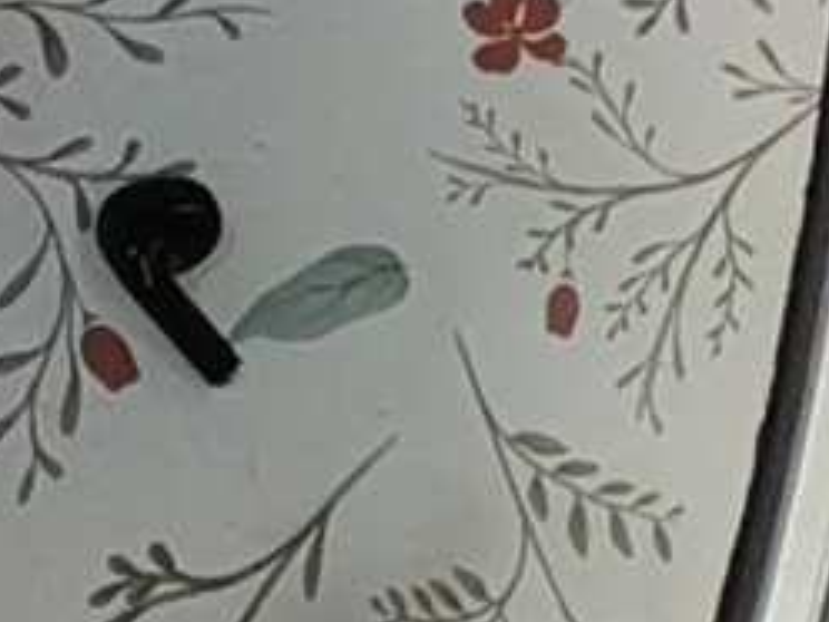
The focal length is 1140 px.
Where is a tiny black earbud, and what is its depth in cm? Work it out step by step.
Pixel: (162, 222)
Endpoints: (154, 177), (173, 347)
Size in pixels = sqrt((173 - 154)**2 + (347 - 177)**2) = 171 px
Physical size ~ 2.5 cm
Depth = focal length * physical size / size in pixels = 1140 * 2.5 / 171 = 16.7 cm
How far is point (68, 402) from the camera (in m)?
0.16
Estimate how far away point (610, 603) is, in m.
0.17
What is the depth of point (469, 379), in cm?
17.2
